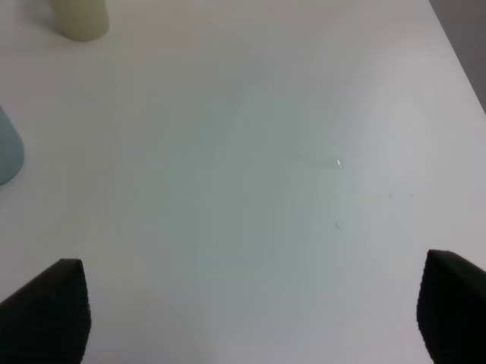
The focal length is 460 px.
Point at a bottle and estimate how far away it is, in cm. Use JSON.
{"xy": [83, 19], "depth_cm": 51.0}
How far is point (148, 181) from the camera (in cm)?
41.9
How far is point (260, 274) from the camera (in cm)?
36.2
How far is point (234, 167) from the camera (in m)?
0.428
